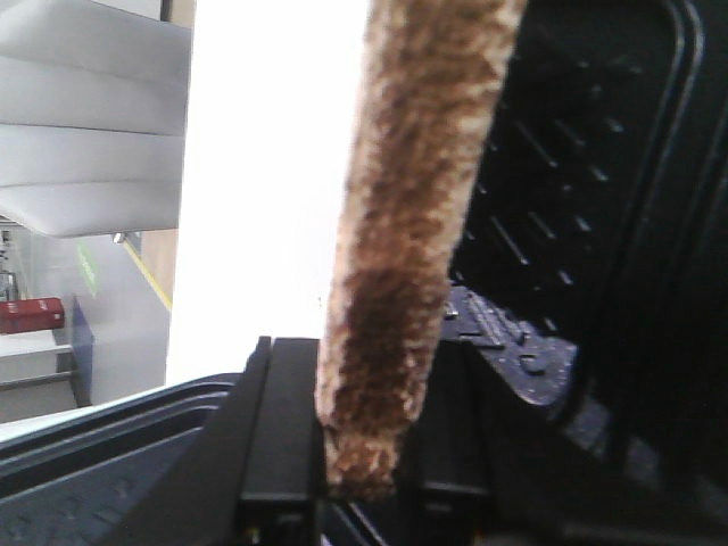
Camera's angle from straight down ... 54°
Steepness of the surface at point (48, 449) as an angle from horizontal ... 85°
